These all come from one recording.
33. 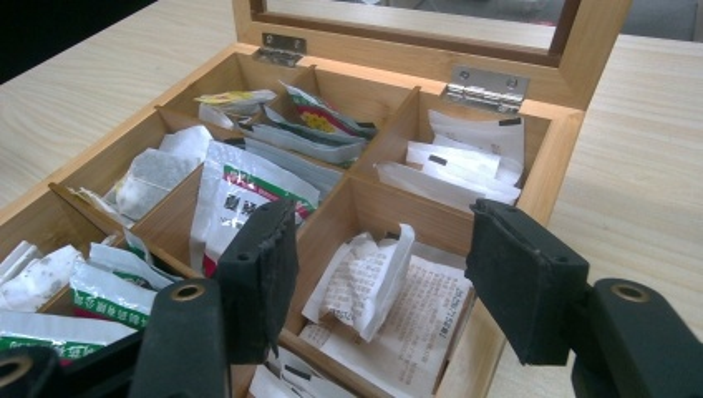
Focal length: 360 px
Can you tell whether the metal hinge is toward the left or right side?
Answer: right
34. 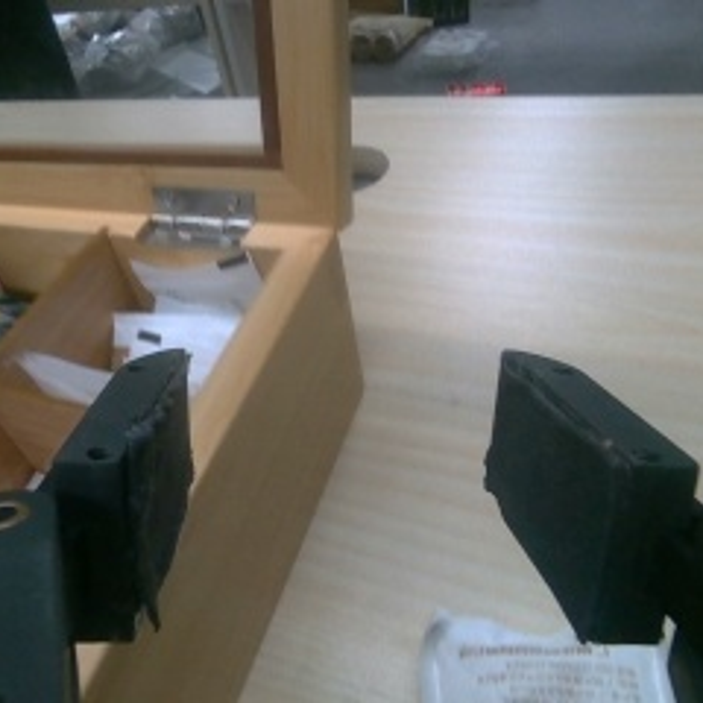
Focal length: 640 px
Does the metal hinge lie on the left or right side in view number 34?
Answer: left
